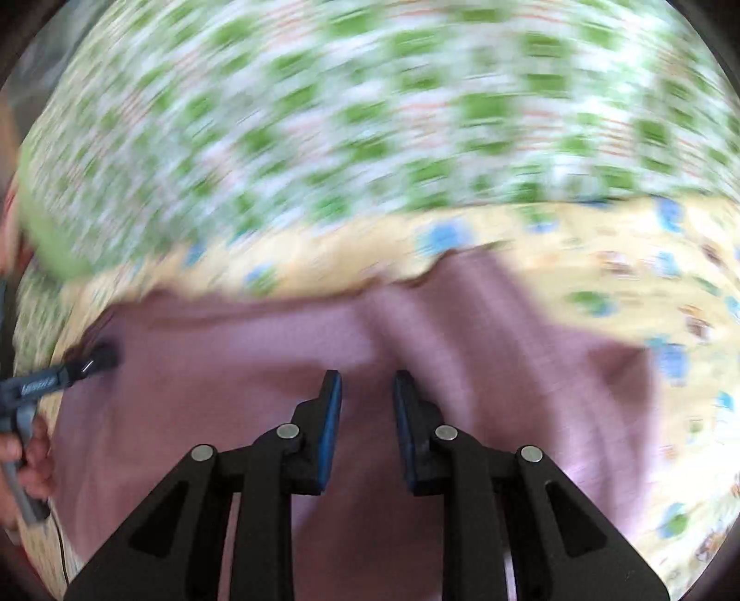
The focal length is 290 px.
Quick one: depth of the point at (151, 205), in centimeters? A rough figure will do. 24
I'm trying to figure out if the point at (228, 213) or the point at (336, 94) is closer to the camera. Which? point at (336, 94)
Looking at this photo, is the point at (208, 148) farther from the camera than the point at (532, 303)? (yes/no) Yes.
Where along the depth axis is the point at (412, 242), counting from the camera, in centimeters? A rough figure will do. 20
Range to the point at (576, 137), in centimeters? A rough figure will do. 14
